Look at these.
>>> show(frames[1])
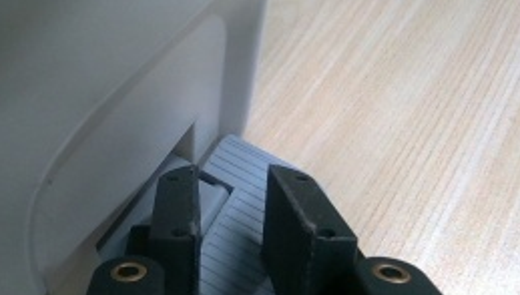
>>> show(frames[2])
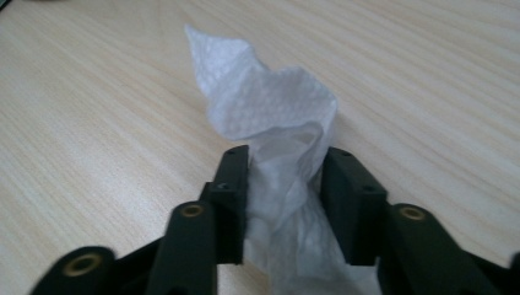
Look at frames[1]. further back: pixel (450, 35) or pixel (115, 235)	Pixel (450, 35).
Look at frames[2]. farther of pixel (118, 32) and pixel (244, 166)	Pixel (118, 32).
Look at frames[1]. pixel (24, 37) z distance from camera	4 centimeters.
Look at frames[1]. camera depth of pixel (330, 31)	20 centimeters.
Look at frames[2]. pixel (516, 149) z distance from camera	11 centimeters.
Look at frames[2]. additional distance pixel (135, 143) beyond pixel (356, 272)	4 centimeters.
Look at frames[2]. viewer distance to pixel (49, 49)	15 centimeters.
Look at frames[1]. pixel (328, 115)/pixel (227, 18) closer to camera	Pixel (227, 18).
